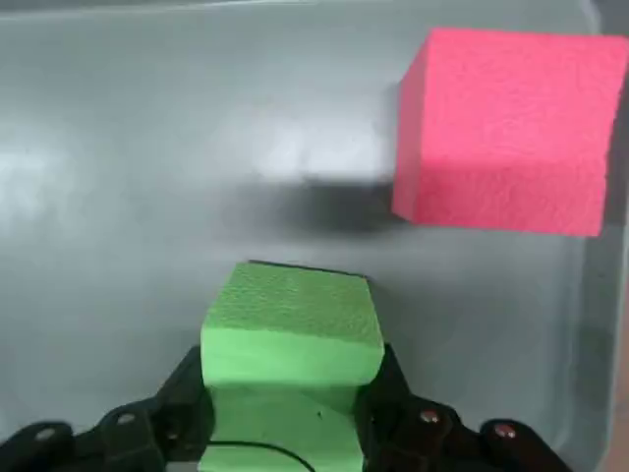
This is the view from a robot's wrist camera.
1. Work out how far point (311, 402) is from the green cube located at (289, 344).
approximately 2.2 centimeters
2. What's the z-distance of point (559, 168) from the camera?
approximately 11.7 centimeters
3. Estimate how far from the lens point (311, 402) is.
approximately 12.0 centimeters
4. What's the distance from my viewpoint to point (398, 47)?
approximately 17.3 centimeters
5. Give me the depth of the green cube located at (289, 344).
approximately 11.5 centimeters
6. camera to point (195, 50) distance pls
approximately 18.1 centimeters
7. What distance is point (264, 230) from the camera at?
approximately 19.0 centimeters
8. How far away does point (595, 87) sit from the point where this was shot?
approximately 11.4 centimeters
